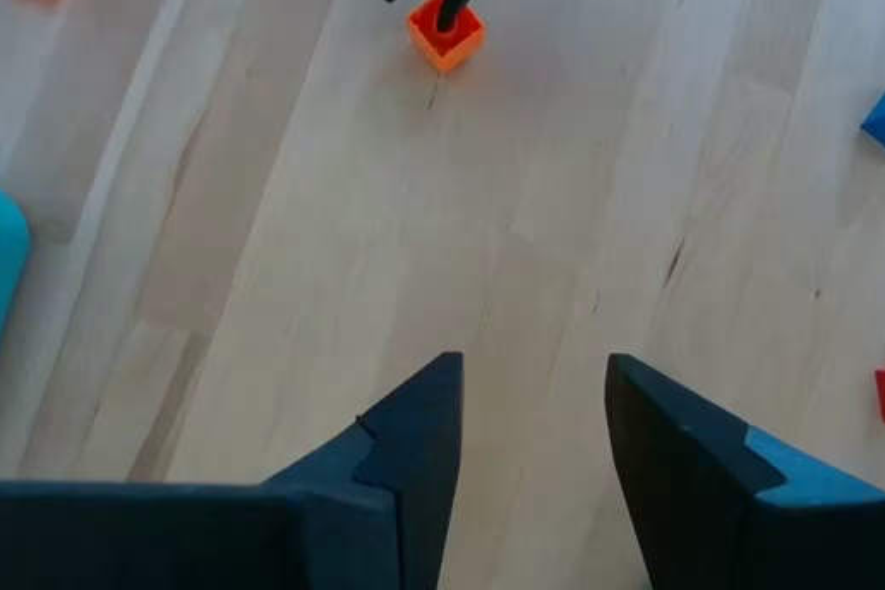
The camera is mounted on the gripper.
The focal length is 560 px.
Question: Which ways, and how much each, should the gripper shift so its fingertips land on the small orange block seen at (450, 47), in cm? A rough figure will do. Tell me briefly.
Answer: Should be 3 centimeters to the left, 8 centimeters up and 24 centimeters forward.

